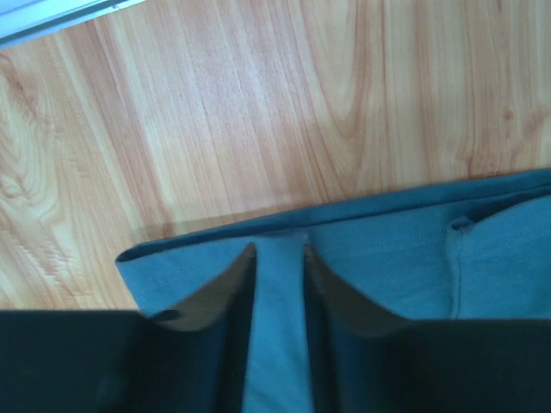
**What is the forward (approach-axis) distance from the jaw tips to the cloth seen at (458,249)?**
About 0.014 meters

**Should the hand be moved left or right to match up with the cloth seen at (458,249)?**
Right

